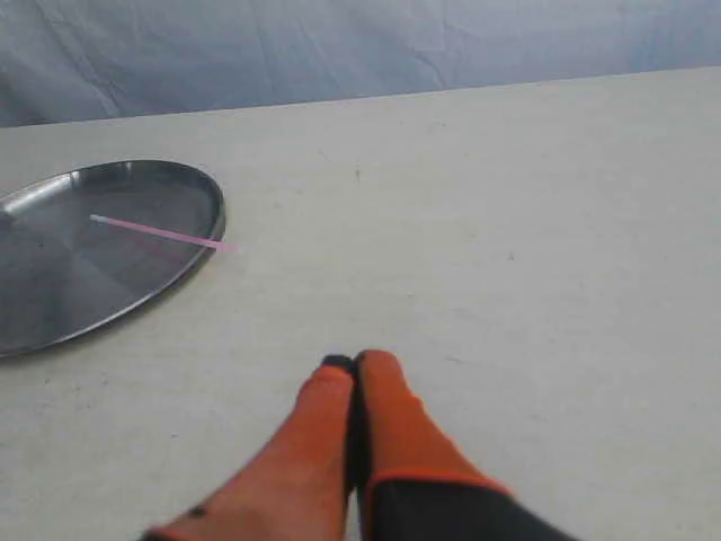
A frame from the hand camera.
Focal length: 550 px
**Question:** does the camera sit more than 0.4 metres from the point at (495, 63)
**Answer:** Yes

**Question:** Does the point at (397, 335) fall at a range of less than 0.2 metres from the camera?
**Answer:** No

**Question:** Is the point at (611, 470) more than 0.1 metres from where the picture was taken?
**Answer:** Yes

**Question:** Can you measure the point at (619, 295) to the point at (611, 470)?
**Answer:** 0.122 metres

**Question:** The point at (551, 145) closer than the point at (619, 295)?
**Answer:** No

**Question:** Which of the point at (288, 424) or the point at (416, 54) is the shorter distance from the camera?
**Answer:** The point at (288, 424)

